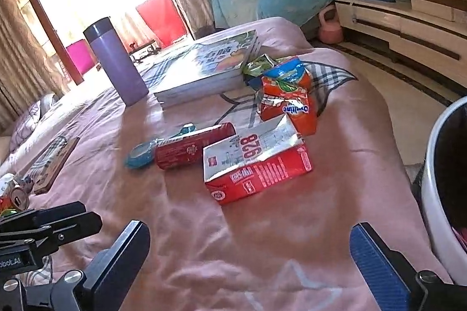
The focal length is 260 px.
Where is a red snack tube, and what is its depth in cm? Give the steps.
Position in the image: (181, 150)
Edge pixels: (191, 132), (199, 162)
Size in the image = √((199 - 191)² + (162 - 132)²) = 31 px
Real size ≈ 2.9 cm
Depth = focal length × real size / size in the image = 260 × 2.9 / 31 = 24.3 cm
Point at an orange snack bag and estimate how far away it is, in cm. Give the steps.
Position in the image: (282, 98)
Edge pixels: (261, 97), (316, 116)
Size in the image = √((316 - 261)² + (116 - 97)²) = 58 px
Real size ≈ 5.4 cm
Depth = focal length × real size / size in the image = 260 × 5.4 / 58 = 24.2 cm
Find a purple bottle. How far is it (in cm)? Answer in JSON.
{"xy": [101, 34], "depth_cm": 37.0}
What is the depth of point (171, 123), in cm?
33.0
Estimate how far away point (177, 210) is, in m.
0.208
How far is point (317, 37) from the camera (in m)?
1.469
